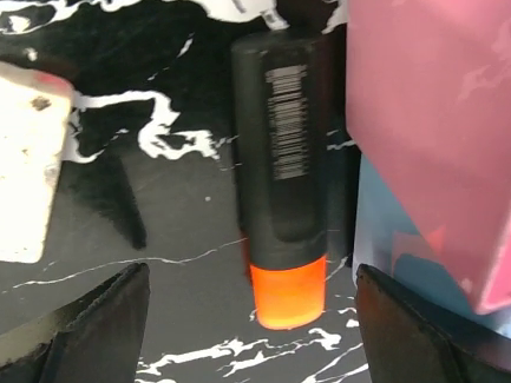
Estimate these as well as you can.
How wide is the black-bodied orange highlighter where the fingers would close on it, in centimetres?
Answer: 2.6
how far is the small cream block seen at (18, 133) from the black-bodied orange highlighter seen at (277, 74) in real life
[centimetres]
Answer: 6.4
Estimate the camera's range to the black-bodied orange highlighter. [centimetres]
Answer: 11.6
